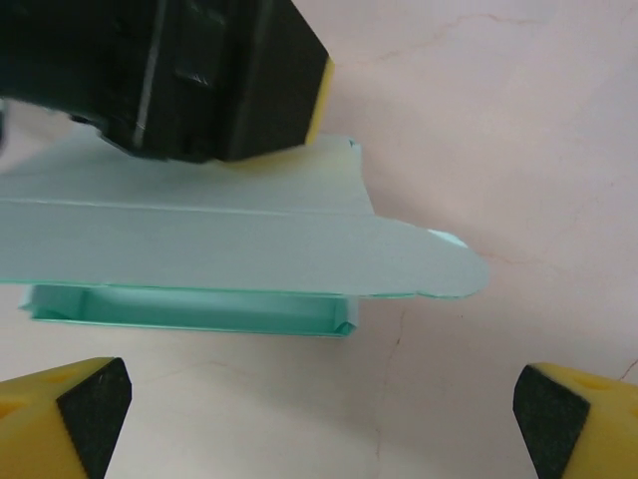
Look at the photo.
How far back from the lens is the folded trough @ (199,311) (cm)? roughly 21.1 centimeters
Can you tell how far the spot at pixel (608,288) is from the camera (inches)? roughly 9.5 inches
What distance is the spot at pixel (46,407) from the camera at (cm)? roughly 6.8 centimeters
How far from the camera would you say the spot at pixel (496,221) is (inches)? roughly 9.9 inches
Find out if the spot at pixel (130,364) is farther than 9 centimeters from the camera yes
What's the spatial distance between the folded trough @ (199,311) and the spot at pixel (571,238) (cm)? roughly 23.5 centimeters
